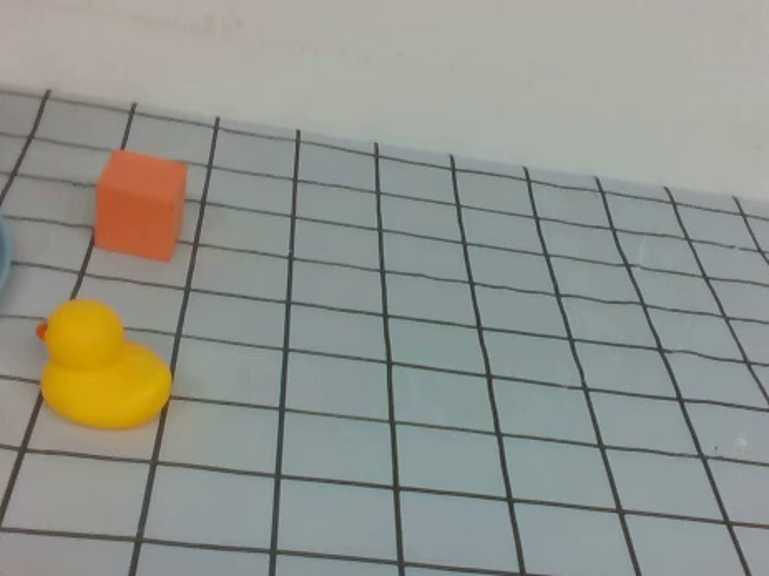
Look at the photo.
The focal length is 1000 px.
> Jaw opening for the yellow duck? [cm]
4.9
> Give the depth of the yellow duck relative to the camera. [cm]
35.9
